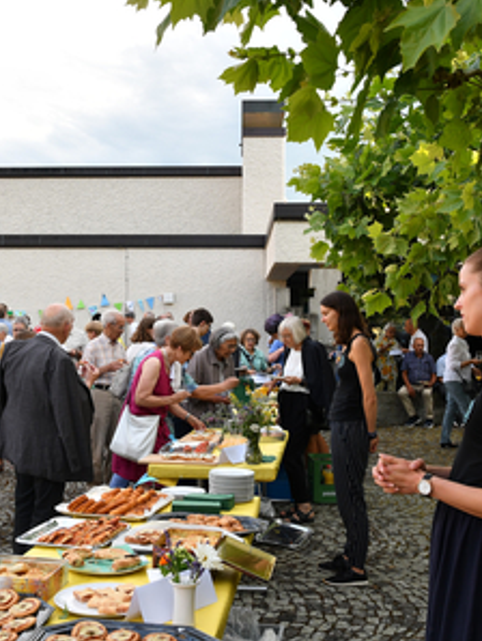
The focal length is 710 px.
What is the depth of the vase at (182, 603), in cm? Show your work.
Edge pixels: (183, 581), (183, 625)
True size ≈ 15.2 cm
Size in the image = 625 - 581 = 44 px
Depth = focal length * true size / size in the image = 710 * 15.2 / 44 = 245.3 cm
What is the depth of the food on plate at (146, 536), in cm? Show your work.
Edge pixels: (124, 540), (163, 535)
True size ≈ 18.2 cm
Size in the image = sqrt((163 - 124)^2 + (540 - 535)^2) = 39 px
Depth = focal length * true size / size in the image = 710 * 18.2 / 39 = 331.3 cm
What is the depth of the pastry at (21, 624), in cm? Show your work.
Edge pixels: (1, 627), (35, 623)
True size ≈ 11.2 cm
Size in the image = sqrt((35 - 1)^2 + (627 - 623)^2) = 34 px
Depth = focal length * true size / size in the image = 710 * 11.2 / 34 = 233.9 cm
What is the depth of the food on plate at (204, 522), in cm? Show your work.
Edge pixels: (174, 518), (243, 532)
True size ≈ 36.2 cm
Size in the image = sqrt((243 - 174)^2 + (532 - 518)^2) = 70 px
Depth = focal length * true size / size in the image = 710 * 36.2 / 70 = 367.2 cm
